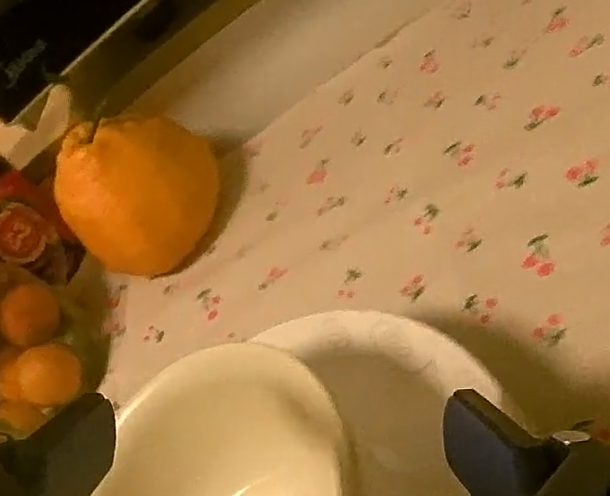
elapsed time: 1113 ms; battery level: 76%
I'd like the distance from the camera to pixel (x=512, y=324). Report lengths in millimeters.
245
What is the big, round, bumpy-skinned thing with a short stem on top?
An orange citrus fruit
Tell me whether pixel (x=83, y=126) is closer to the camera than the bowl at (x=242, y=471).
no
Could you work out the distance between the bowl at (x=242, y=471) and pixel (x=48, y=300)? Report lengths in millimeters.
218
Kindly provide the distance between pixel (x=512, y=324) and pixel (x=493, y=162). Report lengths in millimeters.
83
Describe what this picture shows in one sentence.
A gripper's two dark fingers are over pale round dishes on a cherry-patterned cloth, with a large orange citrus fruit and some smaller orange fruits to the left.
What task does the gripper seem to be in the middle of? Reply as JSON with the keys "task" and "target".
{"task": "reaching toward or handling dishes on a table", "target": "pale dishes"}
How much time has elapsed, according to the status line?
The elapsed time is 1113 ms.
